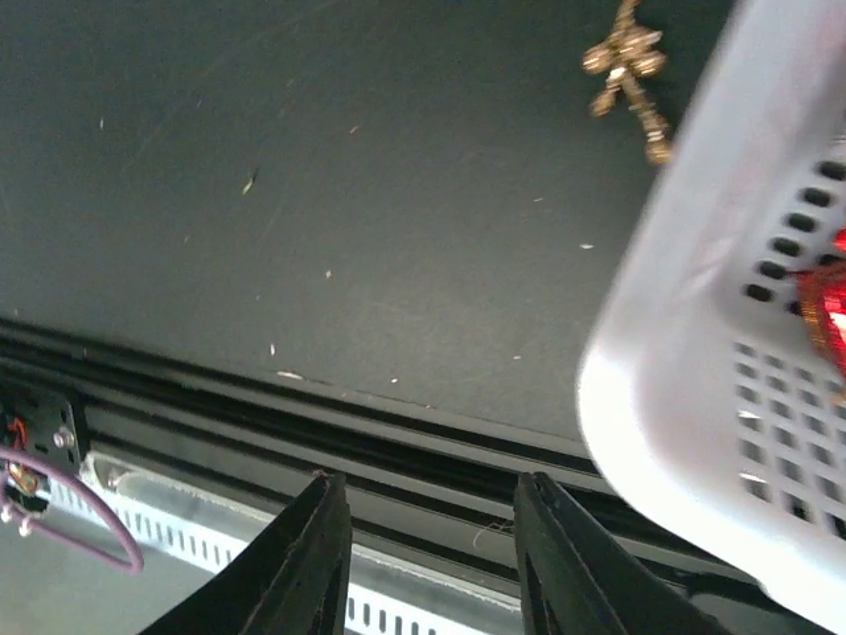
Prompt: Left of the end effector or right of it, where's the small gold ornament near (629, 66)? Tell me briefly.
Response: To grasp the small gold ornament near (629, 66), the jaws have to slide right.

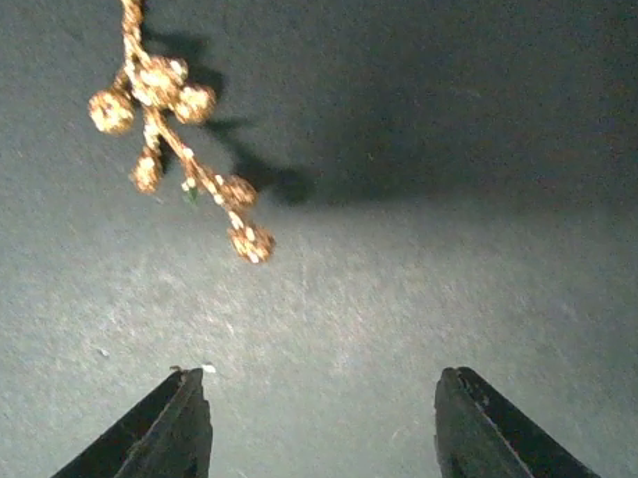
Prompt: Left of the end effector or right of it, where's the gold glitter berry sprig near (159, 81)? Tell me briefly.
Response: To grasp the gold glitter berry sprig near (159, 81), the jaws have to slide left.

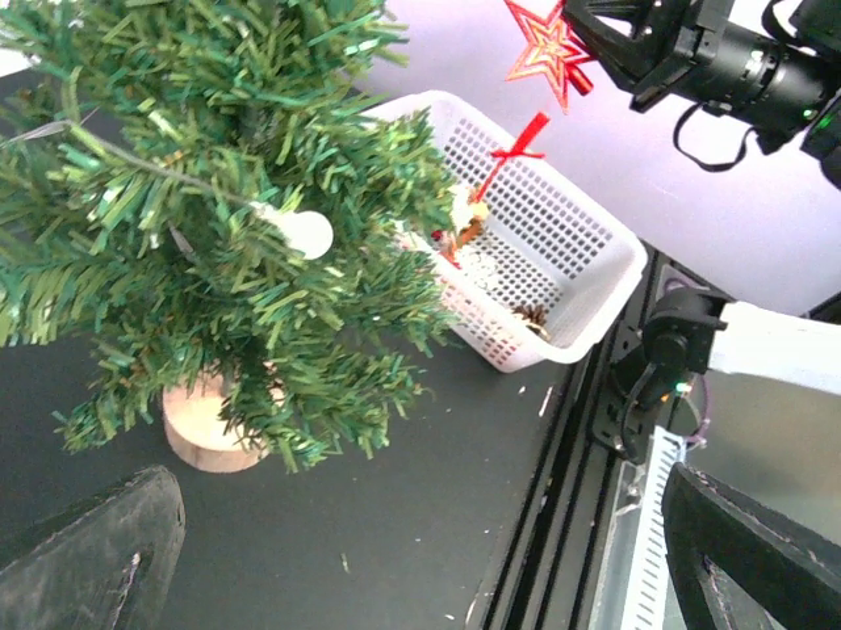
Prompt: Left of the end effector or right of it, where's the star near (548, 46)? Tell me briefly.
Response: To grasp the star near (548, 46), the jaws have to slide right.

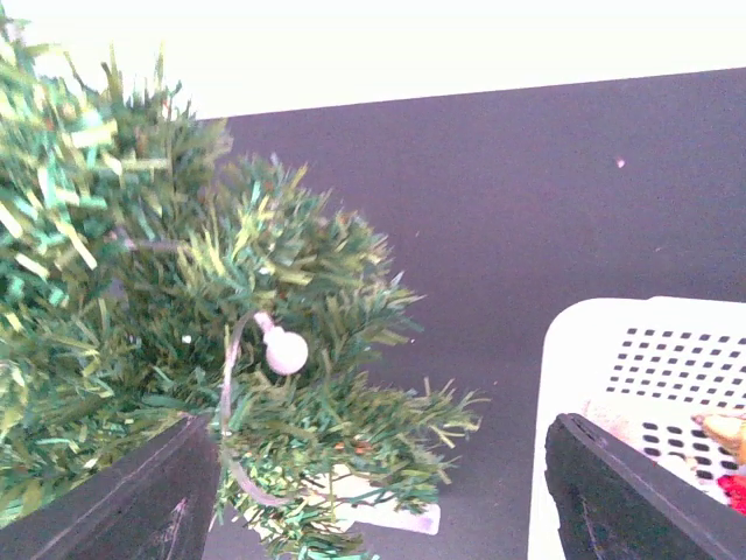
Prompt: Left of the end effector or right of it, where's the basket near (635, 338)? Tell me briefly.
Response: To grasp the basket near (635, 338), the jaws have to slide right.

